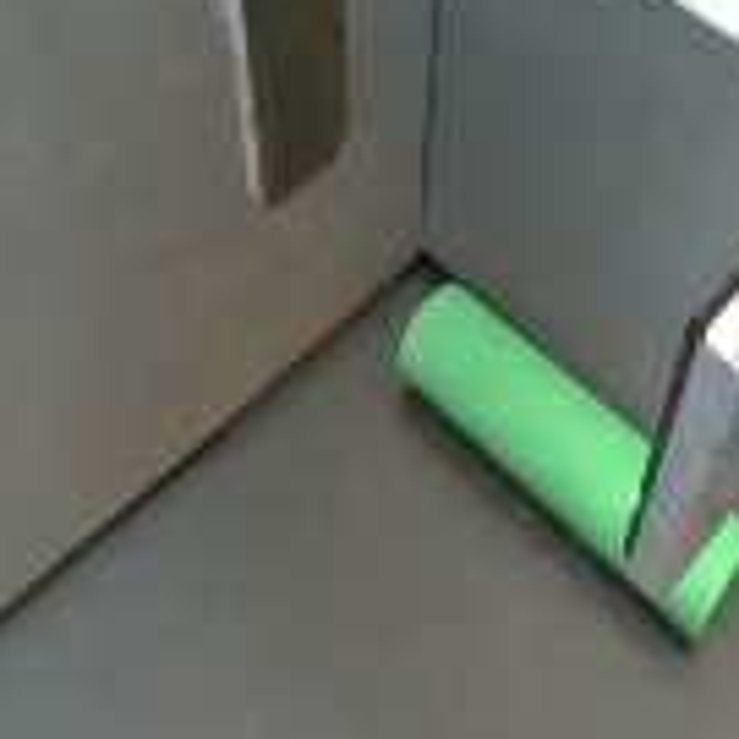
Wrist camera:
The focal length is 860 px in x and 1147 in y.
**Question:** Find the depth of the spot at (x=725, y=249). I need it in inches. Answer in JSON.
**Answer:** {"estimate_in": 13.5}

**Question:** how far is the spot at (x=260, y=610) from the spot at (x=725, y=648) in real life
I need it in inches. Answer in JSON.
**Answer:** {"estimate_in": 7.0}

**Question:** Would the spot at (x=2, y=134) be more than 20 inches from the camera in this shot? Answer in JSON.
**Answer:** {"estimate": false}

